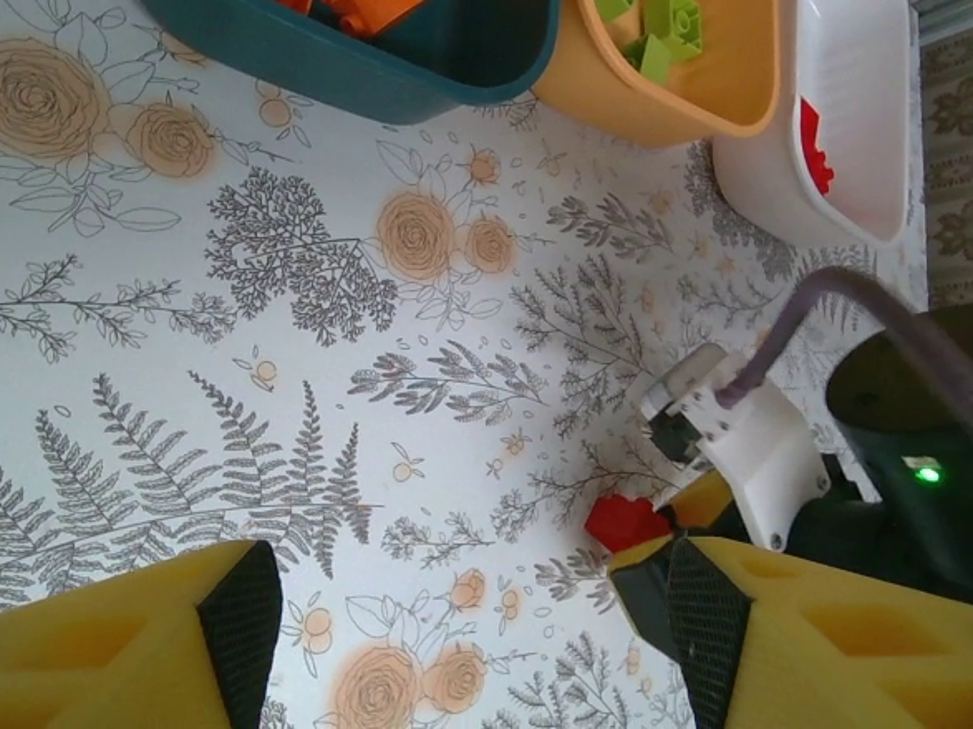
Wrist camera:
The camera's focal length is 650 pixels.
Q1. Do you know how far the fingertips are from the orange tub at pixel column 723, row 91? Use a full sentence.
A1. The gap from the gripper tips to the orange tub at pixel column 723, row 91 is around 369 mm.

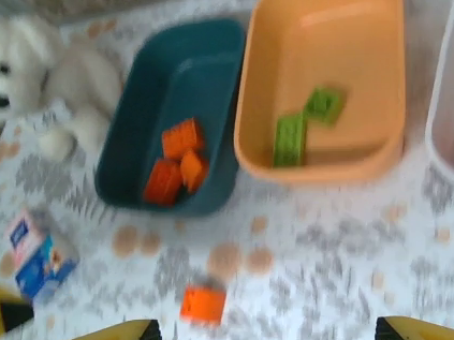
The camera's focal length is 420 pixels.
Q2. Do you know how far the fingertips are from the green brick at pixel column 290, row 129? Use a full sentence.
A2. The gap from the gripper tips to the green brick at pixel column 290, row 129 is around 375 mm.

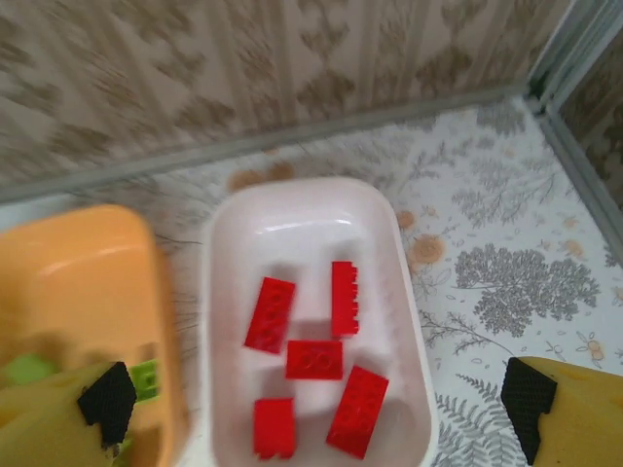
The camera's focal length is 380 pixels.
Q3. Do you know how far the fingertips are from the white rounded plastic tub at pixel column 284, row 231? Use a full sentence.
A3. The gap from the gripper tips to the white rounded plastic tub at pixel column 284, row 231 is around 294 mm.

